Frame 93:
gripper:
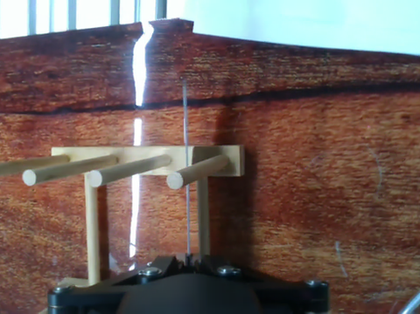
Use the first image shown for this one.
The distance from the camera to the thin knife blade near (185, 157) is 11.1 inches.
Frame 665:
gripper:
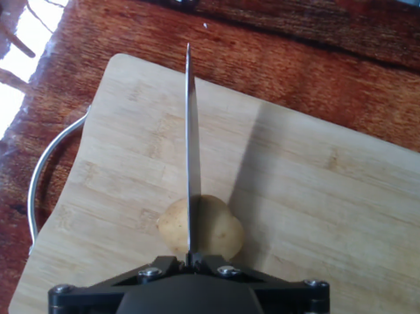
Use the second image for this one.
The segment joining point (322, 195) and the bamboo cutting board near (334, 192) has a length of 0.4 inches.
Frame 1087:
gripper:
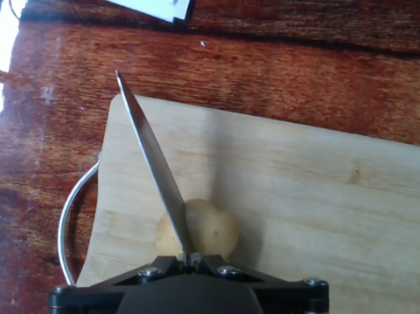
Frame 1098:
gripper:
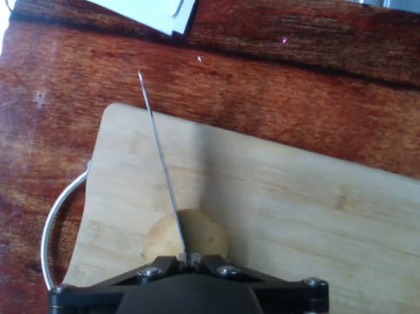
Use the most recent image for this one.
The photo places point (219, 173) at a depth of 12.6 inches.
